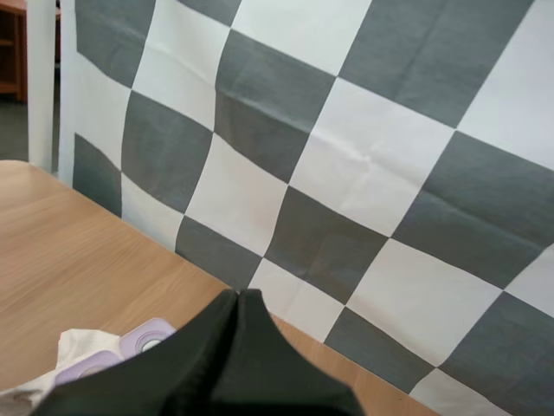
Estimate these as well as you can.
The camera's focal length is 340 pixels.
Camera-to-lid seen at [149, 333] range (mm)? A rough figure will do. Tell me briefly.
Looks like 393 millimeters.
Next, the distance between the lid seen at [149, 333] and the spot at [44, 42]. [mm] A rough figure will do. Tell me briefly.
About 522 millimeters apart.
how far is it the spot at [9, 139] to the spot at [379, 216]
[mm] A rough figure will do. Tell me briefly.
Roughly 2211 millimeters in a straight line.
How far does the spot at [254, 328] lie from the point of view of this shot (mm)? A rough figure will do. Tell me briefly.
Around 84 millimeters.
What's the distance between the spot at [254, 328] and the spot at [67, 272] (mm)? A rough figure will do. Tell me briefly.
Approximately 519 millimeters.
